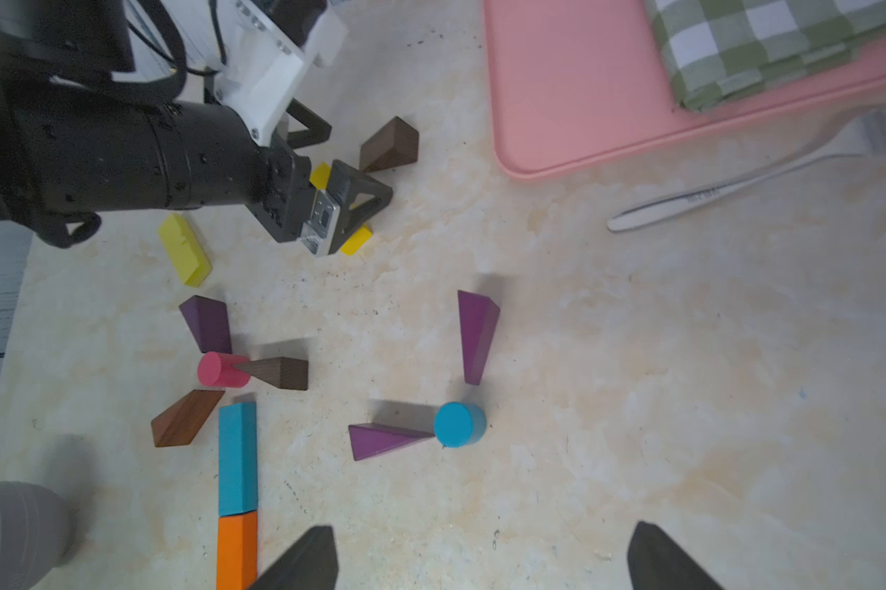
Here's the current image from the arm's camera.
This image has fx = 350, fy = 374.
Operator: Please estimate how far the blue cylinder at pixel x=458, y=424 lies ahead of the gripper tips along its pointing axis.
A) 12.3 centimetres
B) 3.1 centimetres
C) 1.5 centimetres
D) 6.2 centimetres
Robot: A)
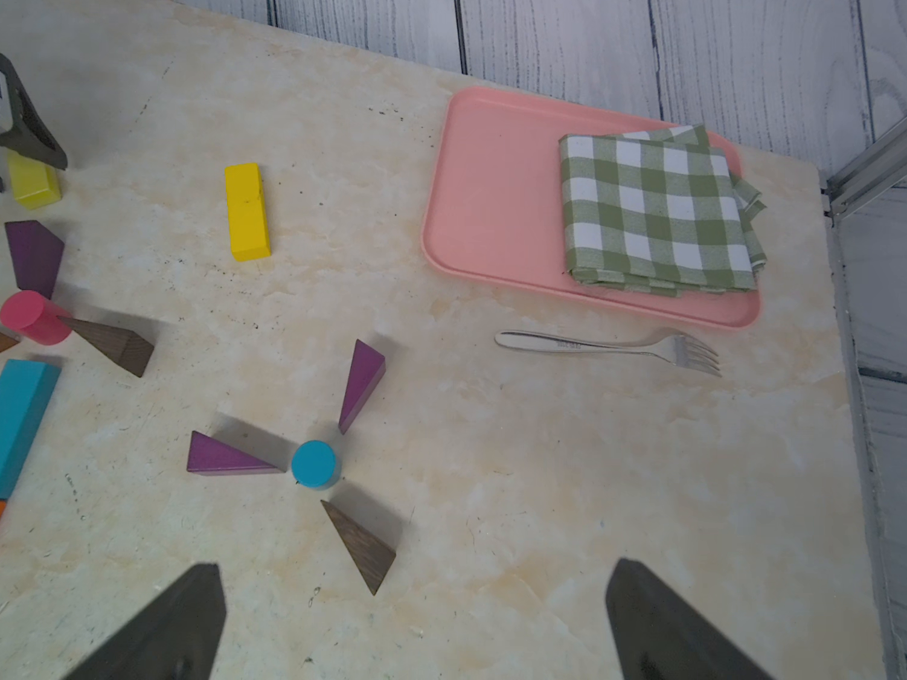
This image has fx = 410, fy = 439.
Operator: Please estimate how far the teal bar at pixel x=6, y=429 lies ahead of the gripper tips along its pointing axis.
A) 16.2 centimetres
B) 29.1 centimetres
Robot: A)
